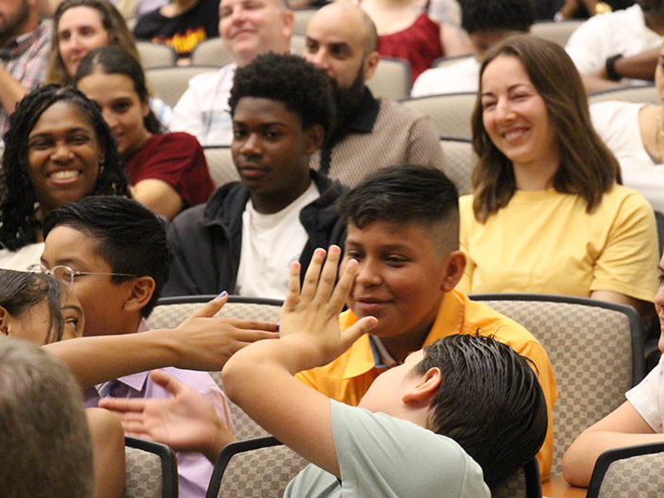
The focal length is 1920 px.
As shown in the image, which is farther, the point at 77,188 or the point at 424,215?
the point at 77,188

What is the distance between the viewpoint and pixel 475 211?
5.56 metres

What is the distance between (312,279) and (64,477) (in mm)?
1285

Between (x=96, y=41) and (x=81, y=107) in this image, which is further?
(x=96, y=41)

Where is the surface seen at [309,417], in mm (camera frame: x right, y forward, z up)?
(-30, 2586, -226)

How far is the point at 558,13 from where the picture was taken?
12.2 metres

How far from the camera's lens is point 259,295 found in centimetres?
554

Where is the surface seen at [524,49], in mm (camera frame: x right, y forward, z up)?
(559, 5574, 581)

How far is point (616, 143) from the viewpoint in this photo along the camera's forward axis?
6.41 metres

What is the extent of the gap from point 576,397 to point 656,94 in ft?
10.4

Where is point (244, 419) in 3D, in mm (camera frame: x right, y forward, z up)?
(-194, 4240, -377)

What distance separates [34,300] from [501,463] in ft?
3.16

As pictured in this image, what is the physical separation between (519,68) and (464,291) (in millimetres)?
699

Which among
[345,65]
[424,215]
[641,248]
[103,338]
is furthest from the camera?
[345,65]

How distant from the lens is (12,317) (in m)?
3.27

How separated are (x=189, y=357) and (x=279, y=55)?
3.07 meters

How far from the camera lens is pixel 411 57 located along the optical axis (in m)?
10.1

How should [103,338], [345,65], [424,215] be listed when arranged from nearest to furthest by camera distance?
[103,338] → [424,215] → [345,65]

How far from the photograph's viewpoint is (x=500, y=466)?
2772 mm

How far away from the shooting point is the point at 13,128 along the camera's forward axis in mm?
5597

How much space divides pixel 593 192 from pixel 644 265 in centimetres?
31

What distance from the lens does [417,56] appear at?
10137mm

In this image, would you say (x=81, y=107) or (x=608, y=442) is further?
(x=81, y=107)
